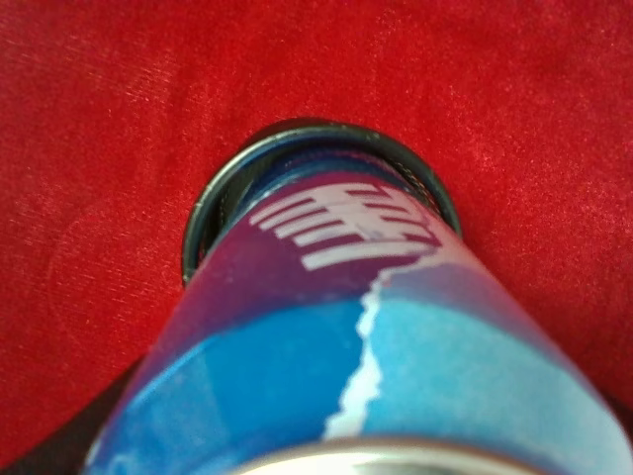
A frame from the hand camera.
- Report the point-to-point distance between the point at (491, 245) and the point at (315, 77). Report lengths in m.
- My estimate is 0.118 m.
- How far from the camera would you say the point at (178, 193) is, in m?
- It's 0.277 m away.
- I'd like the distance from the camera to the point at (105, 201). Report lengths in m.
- That's 0.275 m.
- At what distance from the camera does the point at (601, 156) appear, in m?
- 0.291 m.
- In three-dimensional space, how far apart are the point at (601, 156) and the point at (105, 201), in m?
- About 0.234 m, straight-line.
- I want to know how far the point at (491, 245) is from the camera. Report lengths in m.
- The camera is 0.297 m from the point at (491, 245).
